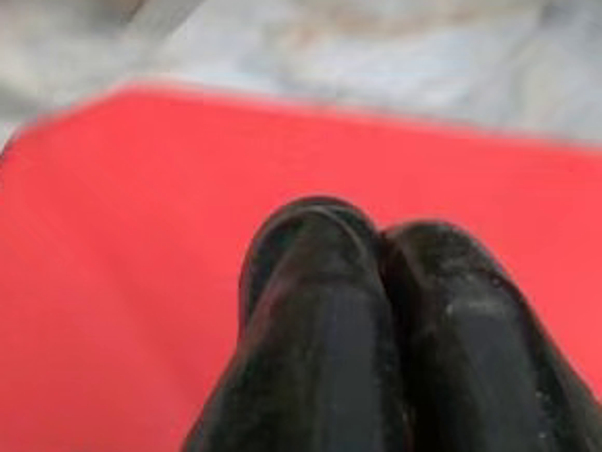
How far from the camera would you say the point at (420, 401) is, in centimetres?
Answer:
approx. 6.4 centimetres
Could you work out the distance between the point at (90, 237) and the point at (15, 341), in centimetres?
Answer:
approx. 4.3 centimetres
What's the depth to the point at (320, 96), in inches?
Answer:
approx. 36.5 inches
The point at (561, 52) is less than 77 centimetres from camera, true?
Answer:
nope
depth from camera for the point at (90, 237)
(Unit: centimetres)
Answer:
approx. 27.7 centimetres
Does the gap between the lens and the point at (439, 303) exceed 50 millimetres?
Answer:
yep
